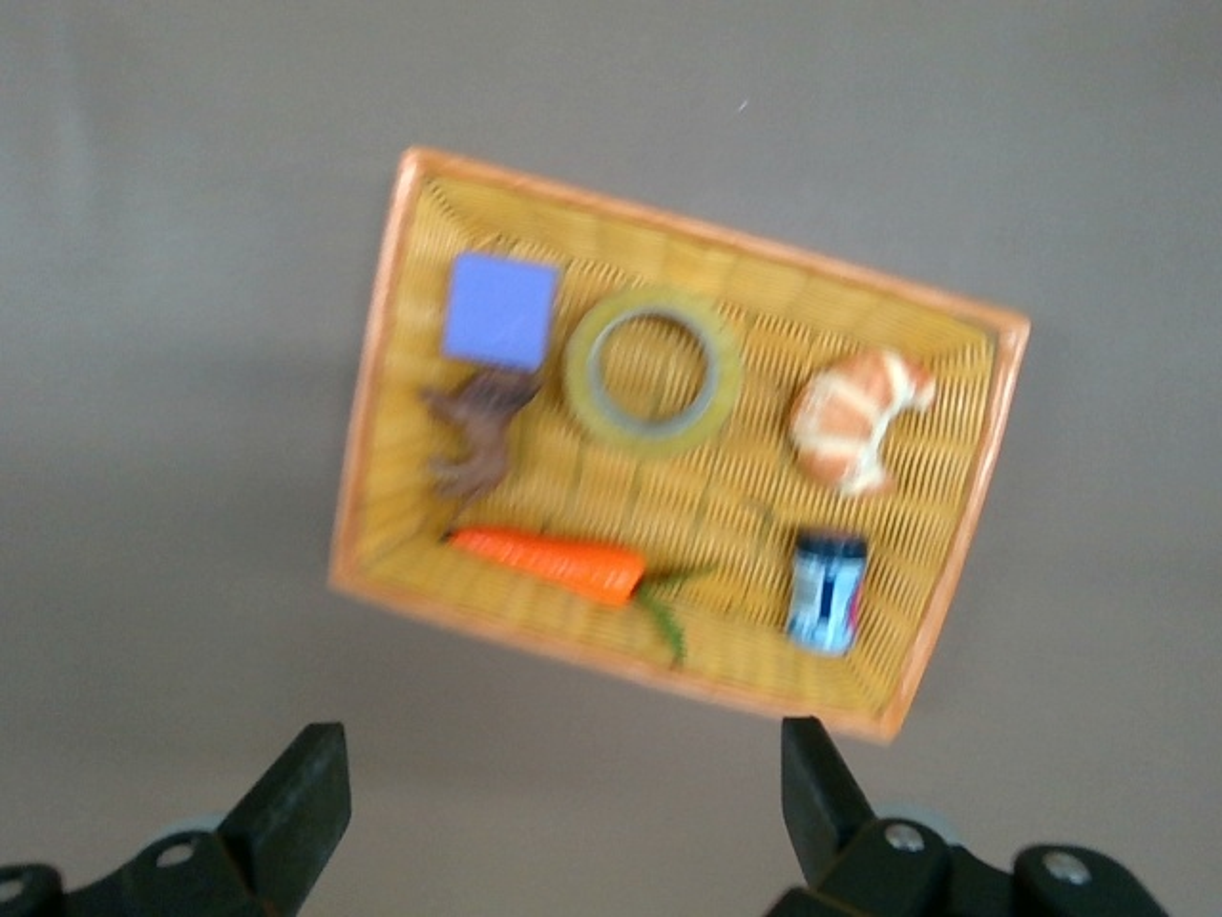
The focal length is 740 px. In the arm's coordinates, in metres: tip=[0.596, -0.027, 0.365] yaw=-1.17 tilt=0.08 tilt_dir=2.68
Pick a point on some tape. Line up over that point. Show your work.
Tape: pixel (646, 438)
Going straight down, the gripper lands at: (628, 456)
Offset right in the picture ~ 0.013 m
Offset up in the picture ~ 0.014 m
Picture right, in the arm's axes = (cos(yaw), sin(yaw)) = (cos(-1.17), sin(-1.17)) = (0.390, -0.921)
Picture up, in the arm's axes = (-sin(yaw), cos(yaw)) = (0.921, 0.390)
Move = offset right * picture right + offset up * picture up = 0.013 * (0.390, -0.921) + 0.014 * (0.921, 0.390) = (0.018, -0.007) m
New position = tip + move = (0.596, -0.027) + (0.018, -0.007) = (0.614, -0.034) m
Length of the move = sqrt(0.018**2 + (-0.007)**2) = 0.019 m
Already lined up (within 0.02 m)? 0.019 < 0.02, so yes
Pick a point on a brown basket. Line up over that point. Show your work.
Brown basket: pixel (722, 505)
Going straight down, the gripper lands at: (628, 456)
Offset right in the picture ~ 0.067 m
Offset up in the picture ~ -0.037 m
Picture right, in the arm's axes = (cos(yaw), sin(yaw)) = (cos(-1.17), sin(-1.17)) = (0.390, -0.921)
Picture up, in the arm's axes = (-sin(yaw), cos(yaw)) = (0.921, 0.390)
Move = offset right * picture right + offset up * picture up = 0.067 * (0.390, -0.921) + (-0.037) * (0.921, 0.390) = (-0.008, -0.076) m
New position = tip + move = (0.596, -0.027) + (-0.008, -0.076) = (0.588, -0.103) m
Length of the move = sqrt((-0.008)**2 + (-0.076)**2) = 0.076 m
Already lined up (within 0.02 m)? 0.076 >= 0.02, so no
